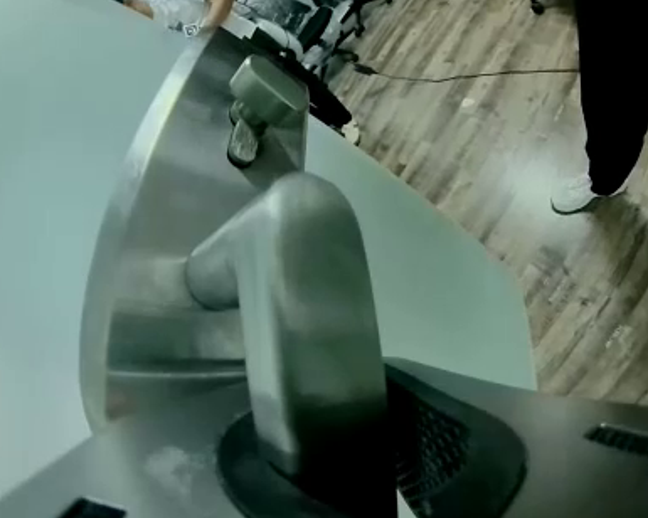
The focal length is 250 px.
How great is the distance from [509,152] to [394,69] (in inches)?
44.91

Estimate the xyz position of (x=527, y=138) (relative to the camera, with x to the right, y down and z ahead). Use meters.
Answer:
(0.877, -0.514, 0.821)

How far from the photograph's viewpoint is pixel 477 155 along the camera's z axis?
0.997m

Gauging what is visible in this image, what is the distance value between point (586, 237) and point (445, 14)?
5.897 ft

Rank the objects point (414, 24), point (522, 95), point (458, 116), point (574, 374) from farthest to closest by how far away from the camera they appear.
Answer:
1. point (414, 24)
2. point (458, 116)
3. point (522, 95)
4. point (574, 374)

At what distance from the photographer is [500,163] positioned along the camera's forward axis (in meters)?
0.908

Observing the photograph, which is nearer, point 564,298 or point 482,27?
point 564,298

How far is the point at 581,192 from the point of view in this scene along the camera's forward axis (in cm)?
61.8

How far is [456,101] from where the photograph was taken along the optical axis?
1.101 m

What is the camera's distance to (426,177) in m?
1.192

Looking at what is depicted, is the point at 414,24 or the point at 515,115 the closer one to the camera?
the point at 515,115

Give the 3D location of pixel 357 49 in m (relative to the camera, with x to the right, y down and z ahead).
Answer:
(0.268, -1.947, 1.898)

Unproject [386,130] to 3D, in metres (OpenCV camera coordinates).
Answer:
(0.385, -0.820, 1.456)

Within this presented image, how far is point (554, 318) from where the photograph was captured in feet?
2.261

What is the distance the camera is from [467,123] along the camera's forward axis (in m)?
1.048

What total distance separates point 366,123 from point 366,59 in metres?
0.762

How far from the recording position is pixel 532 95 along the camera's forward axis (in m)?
0.797

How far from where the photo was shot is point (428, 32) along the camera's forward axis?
1.308m

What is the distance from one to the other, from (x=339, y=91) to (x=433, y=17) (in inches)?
38.79

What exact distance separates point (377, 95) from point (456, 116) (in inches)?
28.53

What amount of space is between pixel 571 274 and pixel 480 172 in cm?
58.6

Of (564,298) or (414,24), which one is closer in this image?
(564,298)

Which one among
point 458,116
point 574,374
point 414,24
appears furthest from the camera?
point 414,24
